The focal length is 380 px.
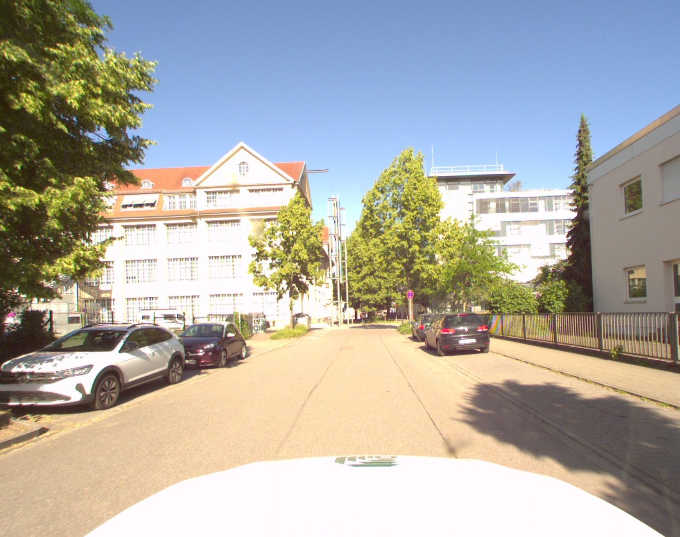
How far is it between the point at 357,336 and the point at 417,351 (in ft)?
36.4

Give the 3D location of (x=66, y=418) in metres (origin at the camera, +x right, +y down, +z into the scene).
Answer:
(-4.51, 2.46, 6.38)

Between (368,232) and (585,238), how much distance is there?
14427 mm

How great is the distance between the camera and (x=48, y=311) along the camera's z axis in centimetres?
1129

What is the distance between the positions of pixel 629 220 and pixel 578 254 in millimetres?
6525

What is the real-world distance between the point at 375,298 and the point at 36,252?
4350 cm

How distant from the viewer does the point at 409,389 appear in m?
7.29

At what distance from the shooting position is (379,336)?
81.8 ft

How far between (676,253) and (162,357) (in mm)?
17112

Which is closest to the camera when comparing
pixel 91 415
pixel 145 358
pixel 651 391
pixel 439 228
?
pixel 651 391

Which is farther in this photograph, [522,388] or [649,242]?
[649,242]

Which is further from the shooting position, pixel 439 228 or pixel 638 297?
pixel 439 228

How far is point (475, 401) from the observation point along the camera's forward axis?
6230 millimetres

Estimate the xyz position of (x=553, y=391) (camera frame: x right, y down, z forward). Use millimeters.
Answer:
(3863, 2183, 6519)

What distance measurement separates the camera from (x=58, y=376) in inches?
256

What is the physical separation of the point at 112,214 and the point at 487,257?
45.6 m

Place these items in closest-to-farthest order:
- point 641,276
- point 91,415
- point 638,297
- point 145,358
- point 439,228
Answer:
point 91,415
point 145,358
point 638,297
point 641,276
point 439,228

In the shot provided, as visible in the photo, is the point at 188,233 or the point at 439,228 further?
the point at 188,233

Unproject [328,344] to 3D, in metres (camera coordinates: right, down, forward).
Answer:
(-0.57, 3.98, 19.89)

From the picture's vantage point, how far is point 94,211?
6956 millimetres

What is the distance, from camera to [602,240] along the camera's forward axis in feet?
58.2

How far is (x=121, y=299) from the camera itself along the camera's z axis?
179 feet

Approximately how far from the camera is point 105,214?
6961 millimetres
